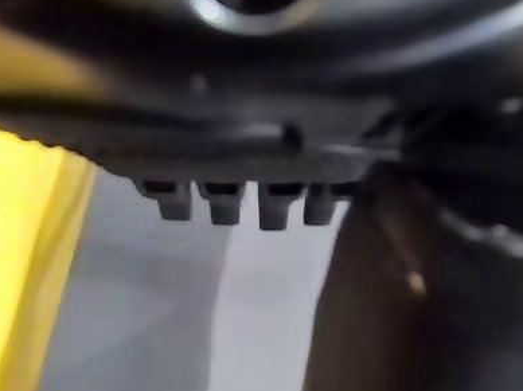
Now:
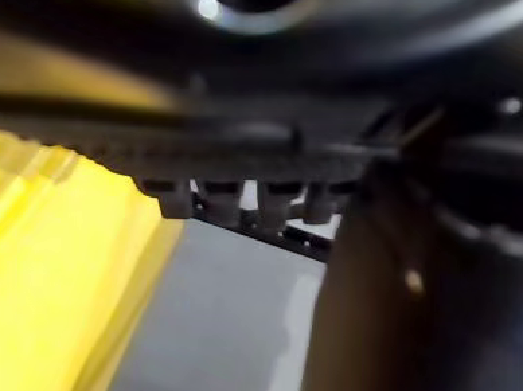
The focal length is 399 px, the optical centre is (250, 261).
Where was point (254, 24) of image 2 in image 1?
moved
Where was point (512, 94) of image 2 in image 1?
on the gripper
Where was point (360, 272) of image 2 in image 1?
on the gripper
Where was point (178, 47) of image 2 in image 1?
on the gripper
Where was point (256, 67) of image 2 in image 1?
on the gripper
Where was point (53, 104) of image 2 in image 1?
on the gripper
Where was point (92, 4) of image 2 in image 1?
on the gripper
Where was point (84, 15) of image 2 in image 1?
on the gripper
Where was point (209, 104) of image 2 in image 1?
on the gripper
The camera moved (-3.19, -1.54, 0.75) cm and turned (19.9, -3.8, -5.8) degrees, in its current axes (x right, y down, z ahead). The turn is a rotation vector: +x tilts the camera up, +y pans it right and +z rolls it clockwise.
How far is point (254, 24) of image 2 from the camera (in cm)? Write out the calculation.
Same point in image 1: it moved, so can't triangulate
Depth ≈ 4.3 cm
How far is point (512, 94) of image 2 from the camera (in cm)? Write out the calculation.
Same point in image 1: it moves with the camera, so can't triangulate
Depth ≈ 4.7 cm
